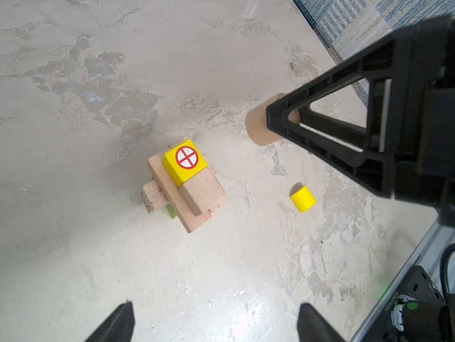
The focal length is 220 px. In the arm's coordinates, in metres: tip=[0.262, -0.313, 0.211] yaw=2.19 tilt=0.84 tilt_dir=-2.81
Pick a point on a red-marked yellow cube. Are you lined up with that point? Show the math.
Red-marked yellow cube: at (185, 161)
Where the gripper would land, going straight down: (164, 265)
Offset right in the image ≈ 0.000 m
Offset up in the image ≈ 0.087 m
Image right, in the arm's axes = (cos(yaw), sin(yaw)) = (cos(2.19), sin(2.19)) = (-0.580, 0.814)
Image up, in the arm's axes = (-sin(yaw), cos(yaw)) = (-0.814, -0.580)
Move = offset right × image right + offset up × image up = 0.000 × (-0.580, 0.814) + 0.087 × (-0.814, -0.580) = (-0.071, -0.050) m
New position = tip + move = (0.262, -0.313) + (-0.071, -0.050) = (0.191, -0.363) m
Length of the move = √((-0.071)² + (-0.050)²) = 0.087 m
Lined up (within 0.02 m)? 0.087 ≥ 0.02, so no
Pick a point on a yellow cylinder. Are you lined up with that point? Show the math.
Yellow cylinder: at (303, 198)
Where the gripper would land, going straight down: (164, 265)
Offset right in the image ≈ 0.214 m
Offset up in the image ≈ 0.088 m
Image right, in the arm's axes = (cos(yaw), sin(yaw)) = (cos(2.19), sin(2.19)) = (-0.580, 0.814)
Image up, in the arm's axes = (-sin(yaw), cos(yaw)) = (-0.814, -0.580)
Move = offset right × image right + offset up × image up = 0.214 × (-0.580, 0.814) + 0.088 × (-0.814, -0.580) = (-0.196, 0.123) m
New position = tip + move = (0.262, -0.313) + (-0.196, 0.123) = (0.066, -0.190) m
Length of the move = √((-0.196)² + 0.123²) = 0.231 m
Lined up (within 0.02 m)? 0.231 ≥ 0.02, so no
